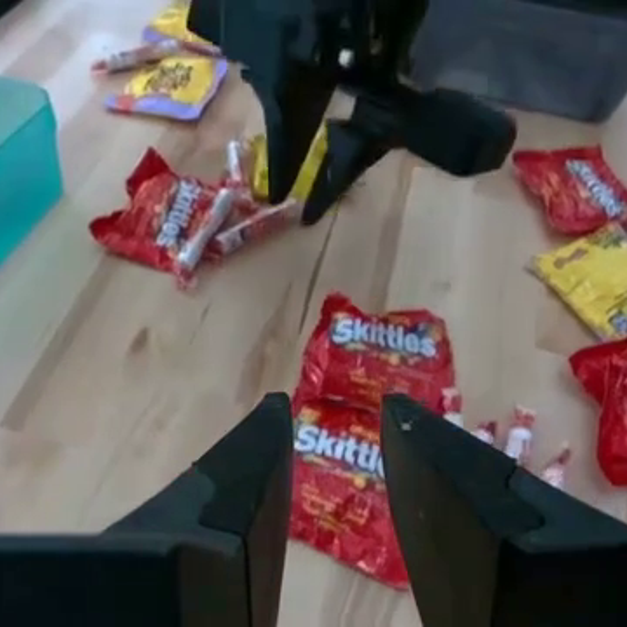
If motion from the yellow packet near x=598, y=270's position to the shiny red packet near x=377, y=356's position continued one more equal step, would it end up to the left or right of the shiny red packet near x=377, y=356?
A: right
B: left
B
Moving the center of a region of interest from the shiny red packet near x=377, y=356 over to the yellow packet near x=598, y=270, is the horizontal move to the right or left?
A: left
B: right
B
